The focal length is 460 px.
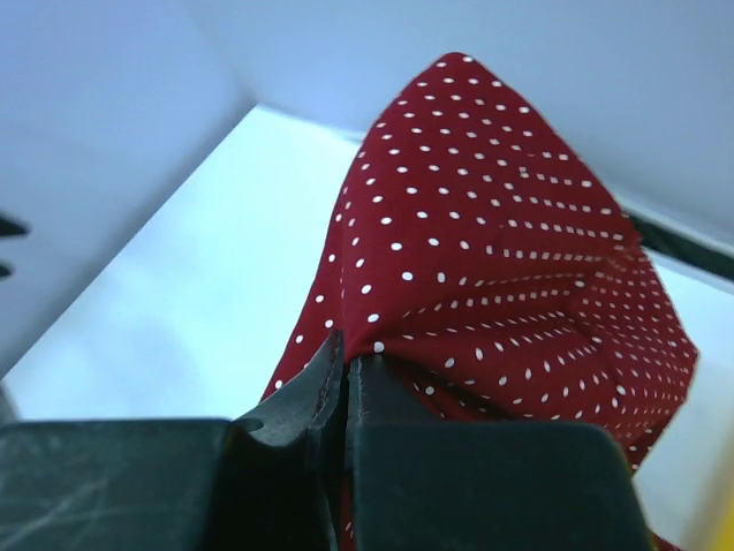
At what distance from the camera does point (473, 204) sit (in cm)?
15.7

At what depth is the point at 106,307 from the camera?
2.639 ft

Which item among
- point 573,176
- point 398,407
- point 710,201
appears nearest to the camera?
point 398,407

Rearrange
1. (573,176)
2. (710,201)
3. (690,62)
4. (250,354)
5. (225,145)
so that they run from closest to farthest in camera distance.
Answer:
1. (573,176)
2. (690,62)
3. (710,201)
4. (250,354)
5. (225,145)

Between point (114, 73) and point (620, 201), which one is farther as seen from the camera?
point (114, 73)

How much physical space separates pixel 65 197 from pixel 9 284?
0.176 m

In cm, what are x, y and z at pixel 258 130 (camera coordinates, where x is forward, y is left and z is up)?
(90.7, 21.5, 28.8)

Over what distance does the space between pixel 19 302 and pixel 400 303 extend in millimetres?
915

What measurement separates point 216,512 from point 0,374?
1.034 m

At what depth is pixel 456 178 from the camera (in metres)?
0.160

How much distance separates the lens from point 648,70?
39.5 centimetres

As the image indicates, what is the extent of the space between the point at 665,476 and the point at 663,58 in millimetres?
377

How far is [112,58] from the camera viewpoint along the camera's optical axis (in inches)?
29.44

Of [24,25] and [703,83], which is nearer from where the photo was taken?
[703,83]

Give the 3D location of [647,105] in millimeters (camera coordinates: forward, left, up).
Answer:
(424, -264, 160)

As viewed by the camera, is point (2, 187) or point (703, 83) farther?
point (2, 187)

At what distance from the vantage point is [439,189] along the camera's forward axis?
0.510ft

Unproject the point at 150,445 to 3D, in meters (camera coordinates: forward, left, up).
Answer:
(0.033, 0.016, -0.012)

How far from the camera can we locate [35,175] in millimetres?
737

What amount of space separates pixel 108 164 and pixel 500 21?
70.1cm

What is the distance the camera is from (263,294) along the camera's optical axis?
2.281 ft

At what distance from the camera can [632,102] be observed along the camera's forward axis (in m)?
0.431

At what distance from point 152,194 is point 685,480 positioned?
0.931 m
